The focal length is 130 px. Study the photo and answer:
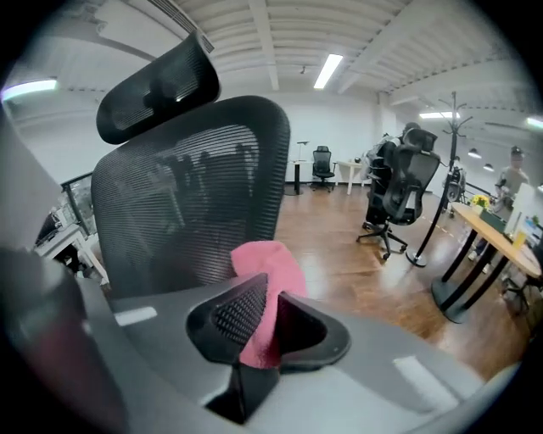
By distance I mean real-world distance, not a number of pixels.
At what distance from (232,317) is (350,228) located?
1.899 metres

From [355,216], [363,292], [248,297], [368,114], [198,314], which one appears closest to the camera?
[198,314]

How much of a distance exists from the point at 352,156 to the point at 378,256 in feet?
9.853

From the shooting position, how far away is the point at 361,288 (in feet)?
2.742

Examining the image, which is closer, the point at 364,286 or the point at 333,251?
the point at 364,286

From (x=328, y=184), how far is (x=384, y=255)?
2.785 metres

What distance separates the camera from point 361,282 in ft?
2.903

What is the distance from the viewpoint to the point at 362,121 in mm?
2613

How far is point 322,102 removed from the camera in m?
2.581

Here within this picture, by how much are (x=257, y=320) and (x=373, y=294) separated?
1200 millimetres

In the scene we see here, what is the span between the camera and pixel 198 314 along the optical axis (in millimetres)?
46

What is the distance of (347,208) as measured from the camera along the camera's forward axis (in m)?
2.179

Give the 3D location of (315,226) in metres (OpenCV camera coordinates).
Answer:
(0.586, 0.202, 1.714)

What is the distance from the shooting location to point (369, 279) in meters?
0.892

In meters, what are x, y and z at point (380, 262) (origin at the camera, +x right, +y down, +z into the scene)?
(1.089, 0.509, 1.024)

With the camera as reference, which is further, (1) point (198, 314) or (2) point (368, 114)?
(2) point (368, 114)

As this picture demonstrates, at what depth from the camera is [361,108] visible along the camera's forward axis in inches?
96.51
